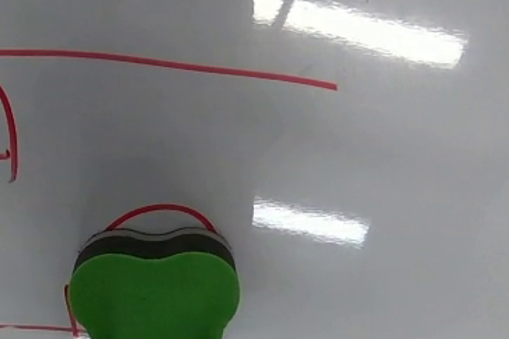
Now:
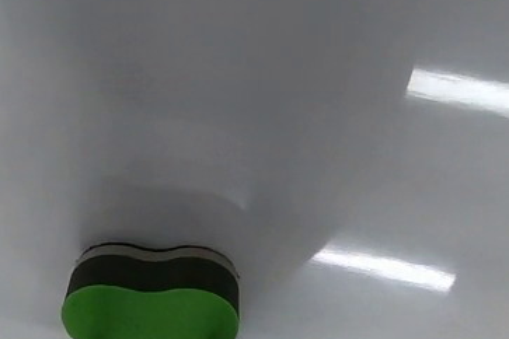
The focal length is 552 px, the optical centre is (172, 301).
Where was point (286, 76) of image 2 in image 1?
out of view
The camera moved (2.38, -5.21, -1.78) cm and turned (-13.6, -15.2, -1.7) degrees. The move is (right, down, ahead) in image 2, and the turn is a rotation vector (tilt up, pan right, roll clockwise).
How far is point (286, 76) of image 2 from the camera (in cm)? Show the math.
Match in image 1: out of view, so can't triangulate
Depth ~ 9.3 cm
